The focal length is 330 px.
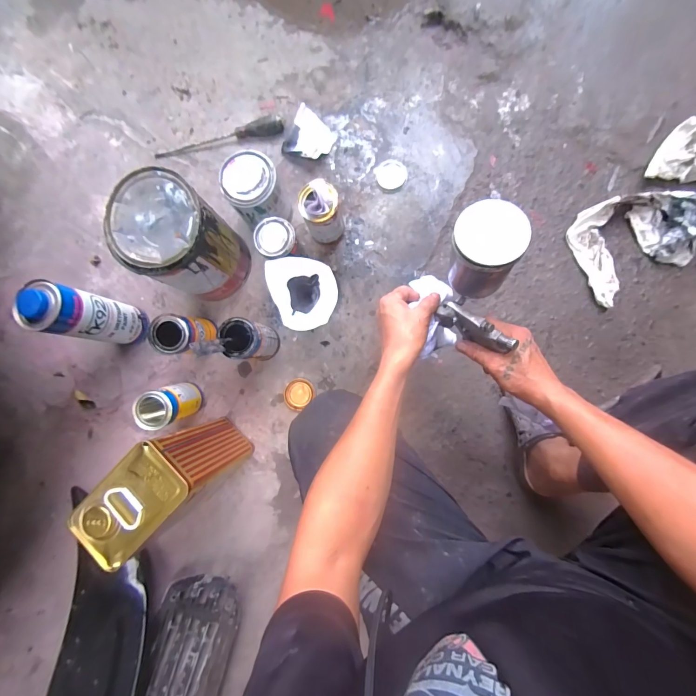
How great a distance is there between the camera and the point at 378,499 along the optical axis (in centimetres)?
37.6

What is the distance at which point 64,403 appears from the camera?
736 millimetres

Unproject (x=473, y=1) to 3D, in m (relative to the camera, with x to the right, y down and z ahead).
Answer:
(0.258, -0.710, 0.681)

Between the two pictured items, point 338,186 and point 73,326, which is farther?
point 338,186

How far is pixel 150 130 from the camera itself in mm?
748

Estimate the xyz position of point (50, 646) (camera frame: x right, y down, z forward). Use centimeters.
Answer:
(-63.6, 63.9, 71.1)

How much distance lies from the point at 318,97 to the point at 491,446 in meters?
0.833

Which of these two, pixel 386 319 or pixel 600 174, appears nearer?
pixel 386 319

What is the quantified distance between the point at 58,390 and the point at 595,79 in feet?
4.355

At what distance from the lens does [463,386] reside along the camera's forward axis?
0.685m

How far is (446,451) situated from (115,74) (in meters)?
1.117

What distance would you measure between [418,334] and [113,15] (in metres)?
1.029

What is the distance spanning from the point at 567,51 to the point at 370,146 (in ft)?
1.520

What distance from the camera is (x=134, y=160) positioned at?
0.742m

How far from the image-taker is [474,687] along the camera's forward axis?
0.698 ft

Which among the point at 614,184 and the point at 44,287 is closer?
the point at 44,287

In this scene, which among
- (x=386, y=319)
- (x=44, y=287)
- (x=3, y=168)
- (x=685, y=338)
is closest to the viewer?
(x=386, y=319)

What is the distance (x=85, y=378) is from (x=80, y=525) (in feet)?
1.223

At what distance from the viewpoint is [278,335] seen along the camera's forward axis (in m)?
0.700

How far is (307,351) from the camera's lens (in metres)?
0.698

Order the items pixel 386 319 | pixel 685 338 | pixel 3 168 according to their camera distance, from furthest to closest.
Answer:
pixel 3 168
pixel 685 338
pixel 386 319

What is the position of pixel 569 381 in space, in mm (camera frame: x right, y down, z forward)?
(452, 69, 678)

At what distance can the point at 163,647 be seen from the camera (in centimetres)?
65.6
